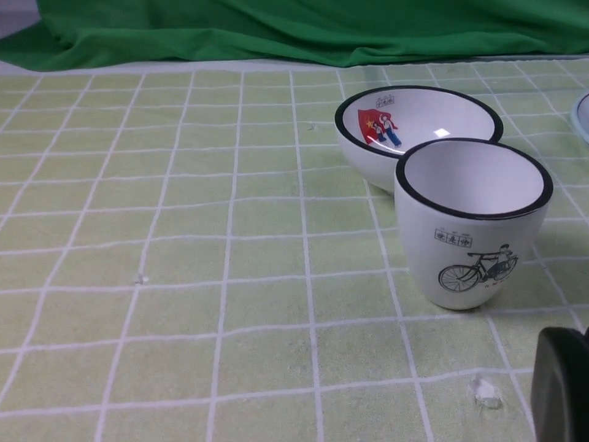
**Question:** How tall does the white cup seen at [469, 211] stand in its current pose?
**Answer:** It's 7.5 centimeters tall.

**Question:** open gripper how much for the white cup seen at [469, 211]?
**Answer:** 6.8 centimeters

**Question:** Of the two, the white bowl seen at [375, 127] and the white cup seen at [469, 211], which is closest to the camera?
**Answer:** Should be the white cup.

